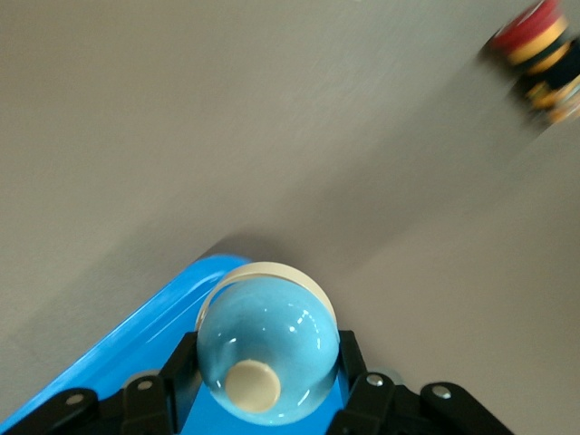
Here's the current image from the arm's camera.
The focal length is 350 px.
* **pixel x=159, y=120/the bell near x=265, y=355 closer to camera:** The bell near x=265, y=355
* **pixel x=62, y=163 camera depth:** 24.6 cm
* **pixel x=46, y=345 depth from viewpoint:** 25.8 cm
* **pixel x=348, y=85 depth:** 25.3 cm
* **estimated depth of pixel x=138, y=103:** 24.5 cm
